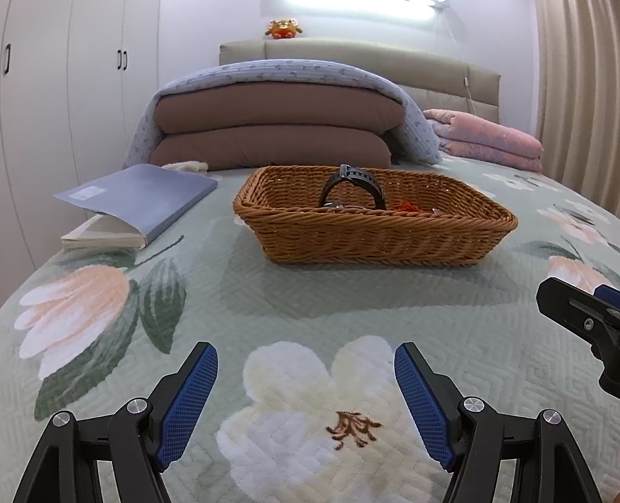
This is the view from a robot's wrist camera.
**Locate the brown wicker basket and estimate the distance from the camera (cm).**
376,233, 25.1 centimetres

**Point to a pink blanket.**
489,139

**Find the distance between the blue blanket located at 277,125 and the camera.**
65.4 centimetres from the camera.

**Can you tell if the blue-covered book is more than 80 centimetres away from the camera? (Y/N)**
N

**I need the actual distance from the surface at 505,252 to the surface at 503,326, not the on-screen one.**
Just about 16.3 centimetres.

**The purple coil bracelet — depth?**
I can't spot any purple coil bracelet.

